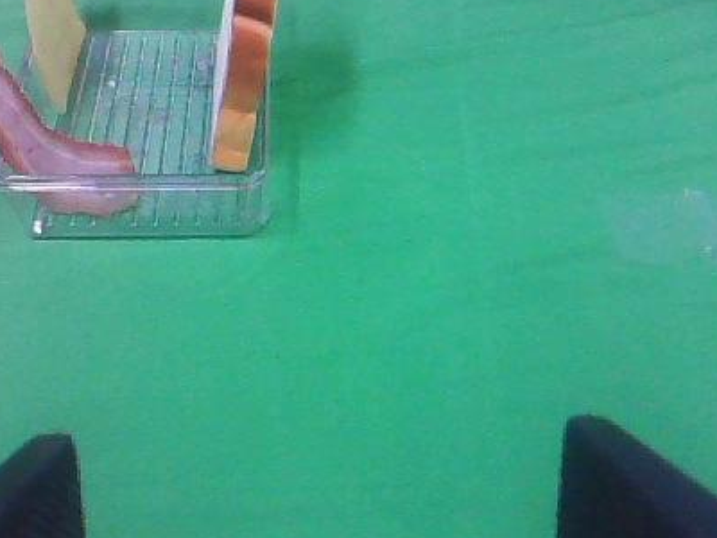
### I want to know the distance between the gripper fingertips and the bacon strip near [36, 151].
Approximately 0.365m.

